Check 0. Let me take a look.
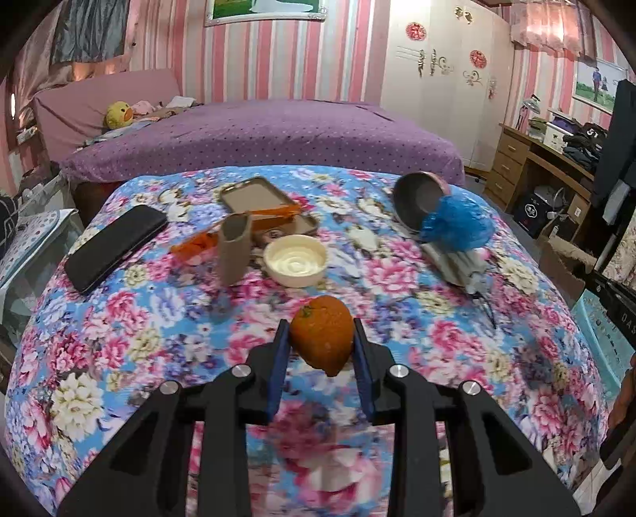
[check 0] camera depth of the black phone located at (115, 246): 0.215m.
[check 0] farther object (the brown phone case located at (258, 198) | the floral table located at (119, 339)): The brown phone case.
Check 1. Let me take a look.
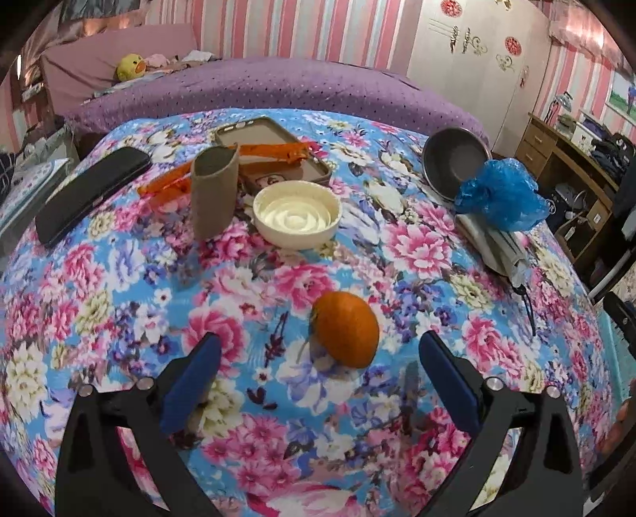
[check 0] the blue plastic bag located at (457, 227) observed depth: 0.216m.
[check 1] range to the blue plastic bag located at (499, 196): 0.150m.
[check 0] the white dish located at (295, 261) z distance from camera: 0.238m.
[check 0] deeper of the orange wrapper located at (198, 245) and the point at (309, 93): The point at (309, 93).
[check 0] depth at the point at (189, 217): 0.285m.
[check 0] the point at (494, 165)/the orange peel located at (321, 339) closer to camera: The orange peel located at (321, 339).
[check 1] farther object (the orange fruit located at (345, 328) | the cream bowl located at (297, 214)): The cream bowl.
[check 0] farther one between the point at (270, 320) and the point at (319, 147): The point at (319, 147).
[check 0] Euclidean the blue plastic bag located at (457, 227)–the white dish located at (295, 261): 0.166m.
